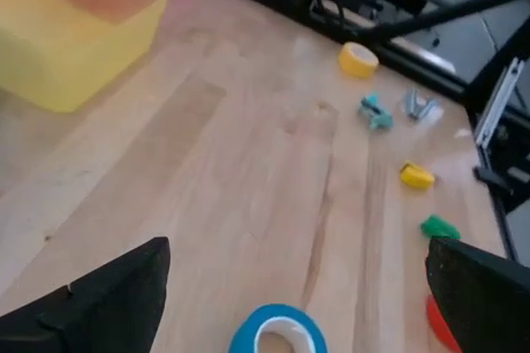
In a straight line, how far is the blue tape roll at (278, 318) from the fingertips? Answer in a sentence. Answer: The distance from the fingertips to the blue tape roll at (278, 318) is 15.7 cm.
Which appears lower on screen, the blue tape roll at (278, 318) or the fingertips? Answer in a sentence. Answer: In the image, the blue tape roll at (278, 318) appears lower than the fingertips.
